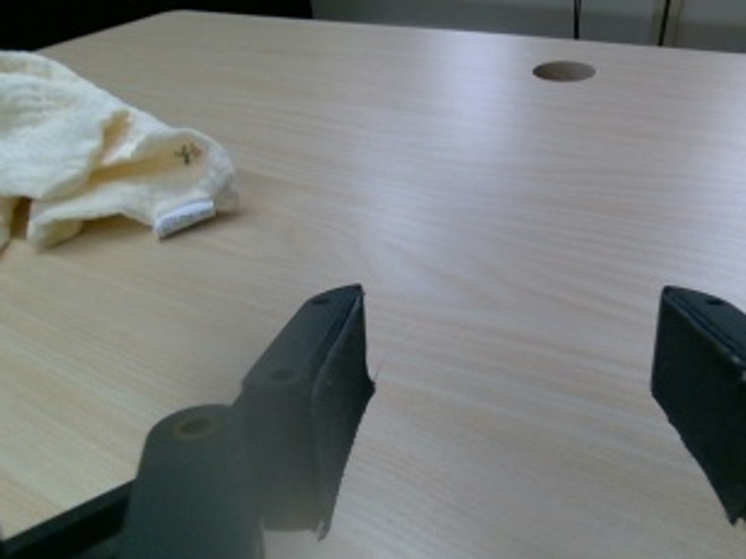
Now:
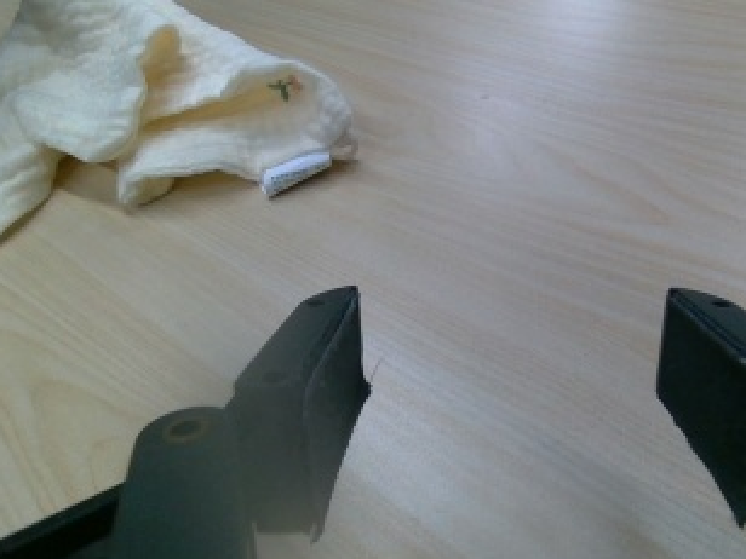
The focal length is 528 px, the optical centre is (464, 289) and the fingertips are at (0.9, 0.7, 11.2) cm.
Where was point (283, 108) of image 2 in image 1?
[183, 169]
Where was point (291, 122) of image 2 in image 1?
[187, 179]
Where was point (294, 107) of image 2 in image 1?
[191, 168]
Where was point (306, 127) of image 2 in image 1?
[197, 181]
